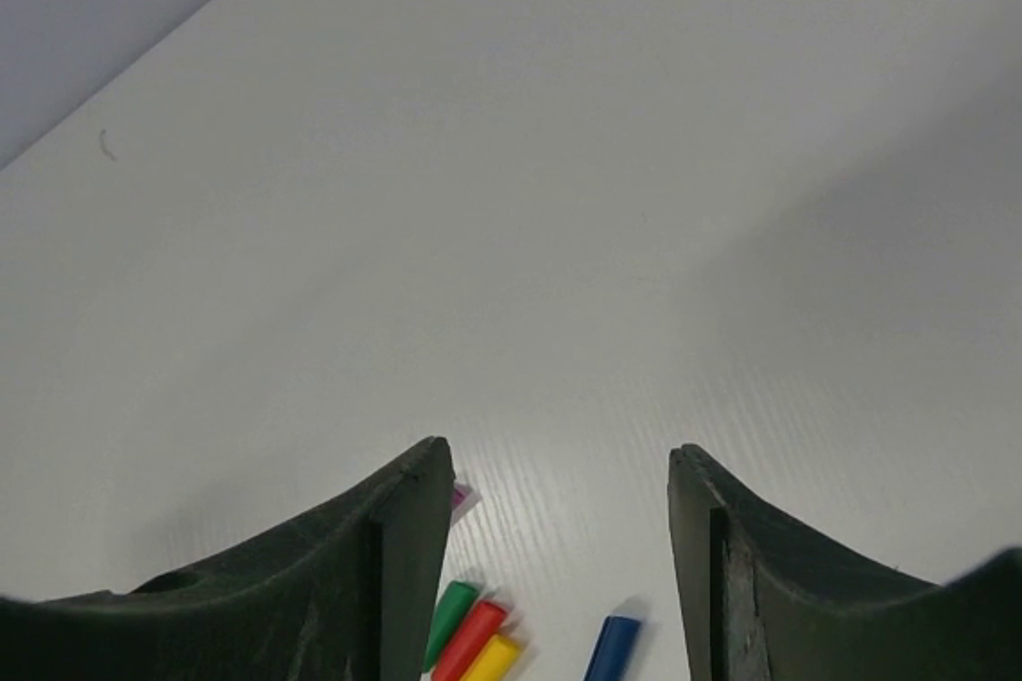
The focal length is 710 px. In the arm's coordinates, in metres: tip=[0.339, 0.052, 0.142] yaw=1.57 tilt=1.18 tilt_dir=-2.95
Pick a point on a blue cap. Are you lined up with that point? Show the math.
Blue cap: at (615, 644)
Where the gripper would land, going straight down: (732, 495)
Offset right in the image ~ -0.045 m
Offset up in the image ~ -0.054 m
Image right, in the arm's axes = (cos(yaw), sin(yaw)) = (cos(1.57), sin(1.57)) = (0.001, 1.000)
Image up, in the arm's axes = (-sin(yaw), cos(yaw)) = (-1.000, 0.001)
Move = offset right * image right + offset up * image up = -0.045 * (0.001, 1.000) + (-0.054) * (-1.000, 0.001) = (0.054, -0.045) m
Goal = tip + move = (0.339, 0.052) + (0.054, -0.045) = (0.393, 0.007) m
Length of the move = sqrt(0.054**2 + (-0.045)**2) = 0.070 m
Lined up (within 0.02 m)? 0.070 >= 0.02, so no
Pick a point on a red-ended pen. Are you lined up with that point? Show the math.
Red-ended pen: at (485, 620)
Where the gripper would land, going straight down: (732, 495)
Offset right in the image ~ -0.102 m
Offset up in the image ~ -0.048 m
Image right, in the arm's axes = (cos(yaw), sin(yaw)) = (cos(1.57), sin(1.57)) = (0.001, 1.000)
Image up, in the arm's axes = (-sin(yaw), cos(yaw)) = (-1.000, 0.001)
Move = offset right * image right + offset up * image up = -0.102 * (0.001, 1.000) + (-0.048) * (-1.000, 0.001) = (0.048, -0.102) m
Goal = tip + move = (0.339, 0.052) + (0.048, -0.102) = (0.387, -0.050) m
Length of the move = sqrt(0.048**2 + (-0.102)**2) = 0.113 m
Lined up (within 0.02 m)? 0.113 >= 0.02, so no
